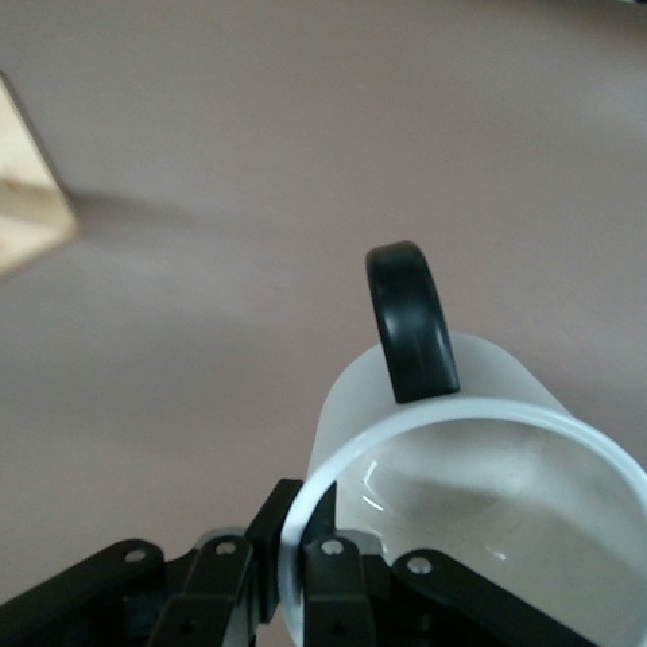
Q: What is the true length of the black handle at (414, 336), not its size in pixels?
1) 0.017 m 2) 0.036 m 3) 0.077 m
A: 2
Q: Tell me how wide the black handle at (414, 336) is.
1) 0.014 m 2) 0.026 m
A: 1
